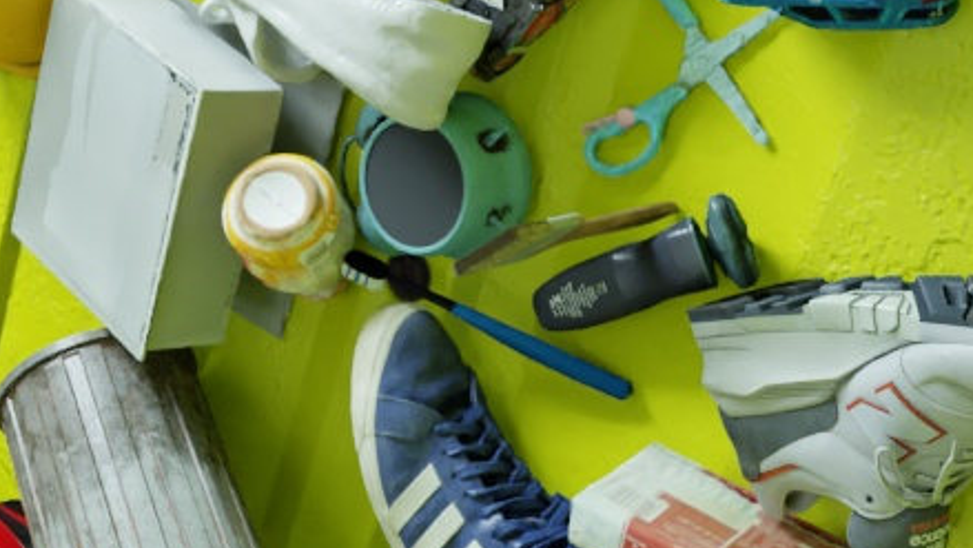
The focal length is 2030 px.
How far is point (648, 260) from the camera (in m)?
0.985
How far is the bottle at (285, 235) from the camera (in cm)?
109.4
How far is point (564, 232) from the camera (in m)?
0.960
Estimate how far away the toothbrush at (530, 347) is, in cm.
105.9
